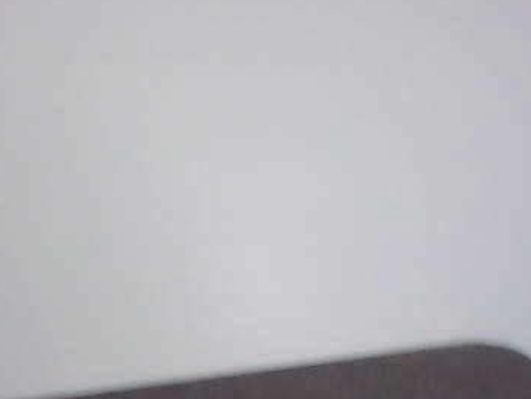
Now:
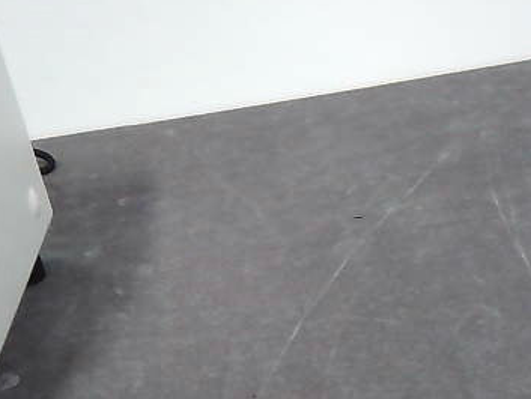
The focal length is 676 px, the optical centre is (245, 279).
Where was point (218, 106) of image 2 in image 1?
[140, 381]
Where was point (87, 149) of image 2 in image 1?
out of view
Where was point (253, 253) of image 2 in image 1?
out of view
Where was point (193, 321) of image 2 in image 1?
out of view
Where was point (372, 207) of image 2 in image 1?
out of view
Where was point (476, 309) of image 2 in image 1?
out of view
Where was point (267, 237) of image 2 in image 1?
out of view
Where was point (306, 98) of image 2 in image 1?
[218, 376]
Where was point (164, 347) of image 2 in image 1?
out of view
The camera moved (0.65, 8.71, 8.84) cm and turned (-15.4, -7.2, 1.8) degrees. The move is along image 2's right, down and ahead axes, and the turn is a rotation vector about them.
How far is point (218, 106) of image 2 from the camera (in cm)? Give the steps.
Same point in image 1: (140, 381)
Lens distortion: small
With the camera's turn undone = (140, 381) rotated by (15.4, 7.2, -1.8) degrees = (227, 200)
Parallax in y = 200 - 106 = 94 px
Pixels from centre = 200 - 279 = -79 px
Depth = (focal length * move down - pixels from centre * move ahead) / parallax = (676 * 8.71 - (-79) * 8.84) / 94 = (5887.96 - (-698.36)) / 94 = 6586.32 / 94 = 70.1 cm
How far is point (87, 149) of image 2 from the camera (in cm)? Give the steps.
Same point in image 1: out of view, so can't triangulate
Depth ~ 65.3 cm
